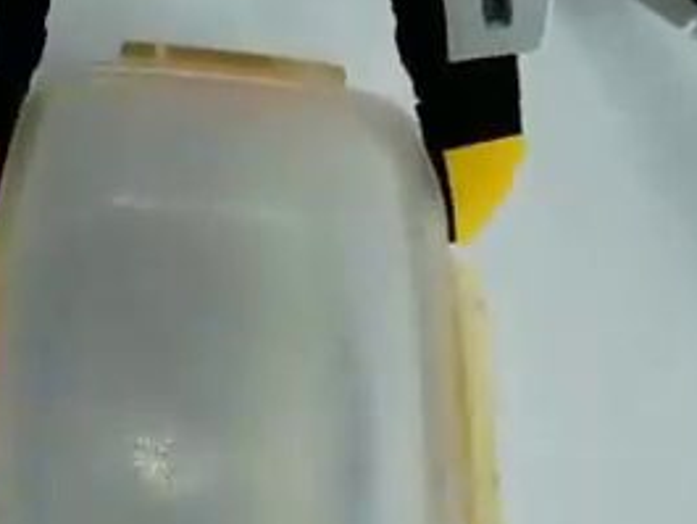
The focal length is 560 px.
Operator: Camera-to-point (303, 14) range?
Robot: 28 centimetres
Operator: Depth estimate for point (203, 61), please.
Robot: 18 centimetres
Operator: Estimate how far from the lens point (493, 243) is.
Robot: 25 centimetres
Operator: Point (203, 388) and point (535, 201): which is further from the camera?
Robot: point (535, 201)
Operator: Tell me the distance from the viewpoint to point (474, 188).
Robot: 13 centimetres
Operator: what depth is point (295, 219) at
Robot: 21 centimetres
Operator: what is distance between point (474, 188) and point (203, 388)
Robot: 11 centimetres
